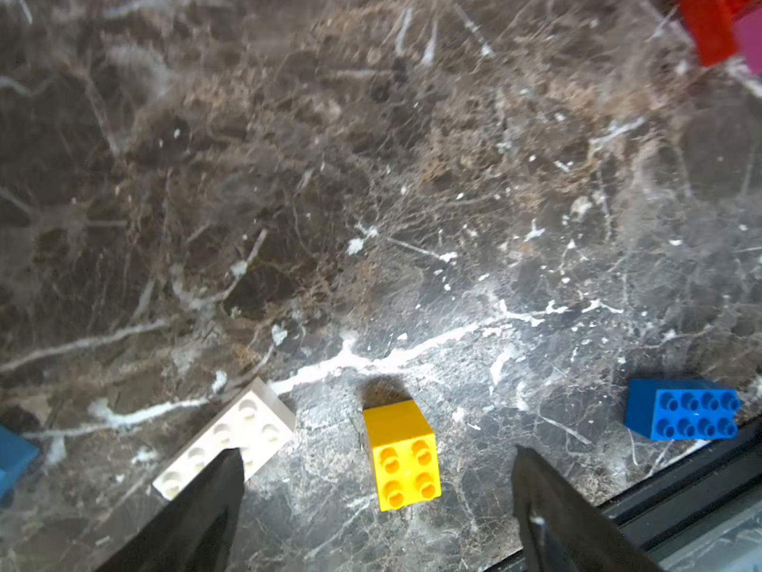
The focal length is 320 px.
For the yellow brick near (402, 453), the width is 32 mm.
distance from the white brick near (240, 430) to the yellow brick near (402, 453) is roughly 82 mm
